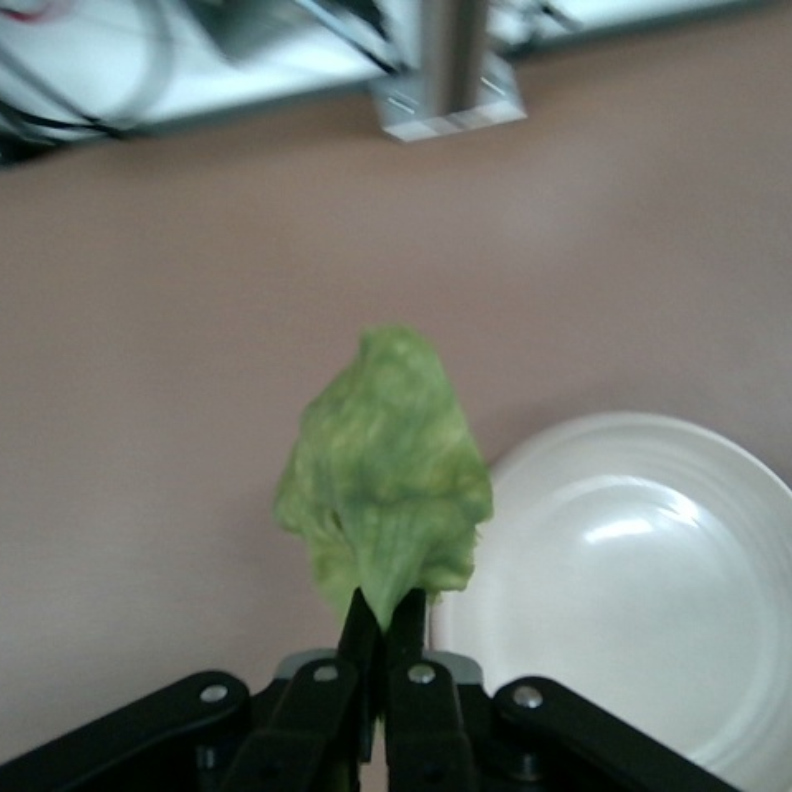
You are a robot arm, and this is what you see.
Would someone who claims the bare beige plate at (672, 593) lies right of the image centre be mistaken? Answer: no
If you were aiming the camera, would you swing it right or left to put the bare beige plate at (672, 593) dead centre? Answer: right
